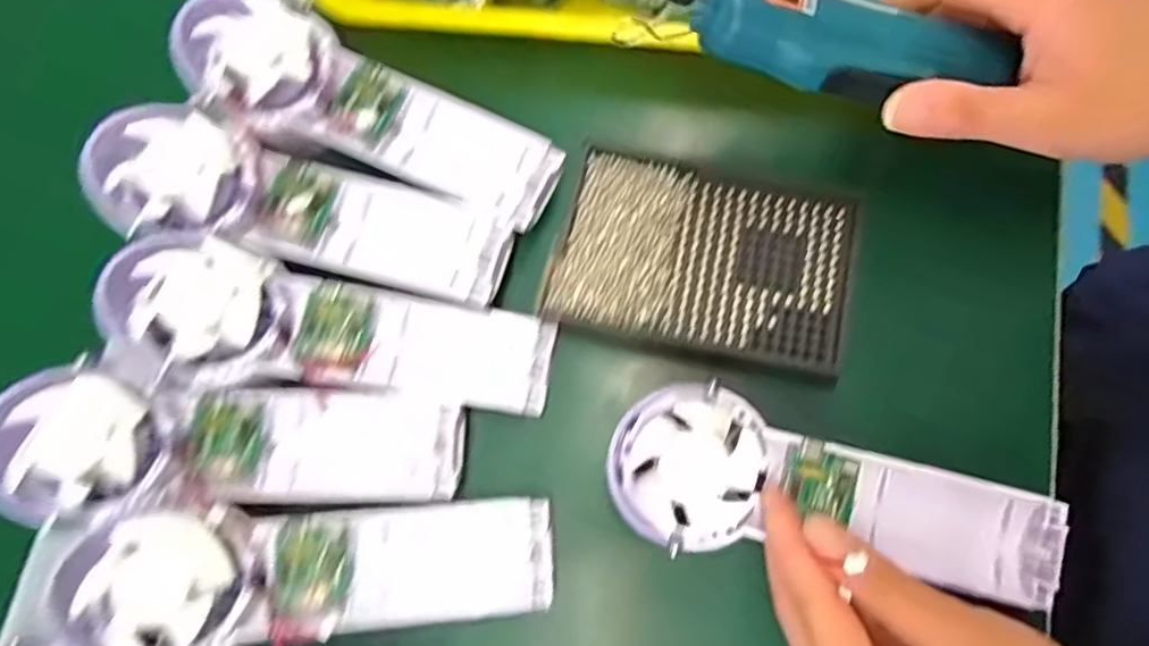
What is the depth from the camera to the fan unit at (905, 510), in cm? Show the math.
Edge pixels: (606, 455), (1068, 527)
True size parallel to the image plane ~ 18.6 cm
Size in the image = sqrt((1068 - 606)**2 + (527 - 455)**2) = 468 px
Focal length ~ 700 px
Depth = focal length * true size / size in the image = 700 * 18.6 / 468 = 27.8 cm
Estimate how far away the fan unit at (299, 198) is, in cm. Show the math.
Edge pixels: (79, 155), (512, 242)
True size parallel to the image plane ~ 19.2 cm
Size in the image = sqrt((512 - 79)**2 + (242 - 155)**2) = 442 px
Depth = focal length * true size / size in the image = 700 * 19.2 / 442 = 30.4 cm
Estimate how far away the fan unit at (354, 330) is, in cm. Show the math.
Edge pixels: (95, 283), (546, 396)
True size parallel to the image plane ~ 19.9 cm
Size in the image = sqrt((546 - 95)**2 + (396 - 283)**2) = 465 px
Depth = focal length * true size / size in the image = 700 * 19.9 / 465 = 30.0 cm
